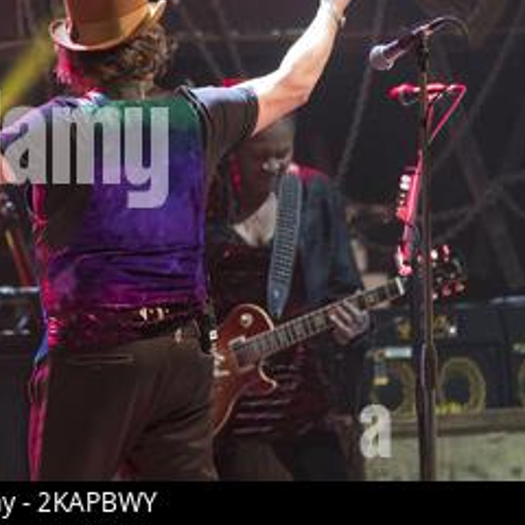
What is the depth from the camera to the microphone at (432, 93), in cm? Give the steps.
Edge pixels: (388, 94), (465, 90)
Physical span across the line of sight ~ 26.7 cm
Span in pixels = sqrt((465 - 388)**2 + (94 - 90)**2) = 77 px
Focal length ~ 3900 px
Distance from the camera = focal length * physical span / span in pixels = 3900 * 26.7 / 77 = 1352.3 cm
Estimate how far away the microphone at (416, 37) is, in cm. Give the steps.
Edge pixels: (369, 63), (460, 20)
Physical span across the line of sight ~ 33.7 cm
Span in pixels = sqrt((460 - 369)**2 + (63 - 20)**2) = 101 px
Distance from the camera = focal length * physical span / span in pixels = 3900 * 33.7 / 101 = 1301.3 cm
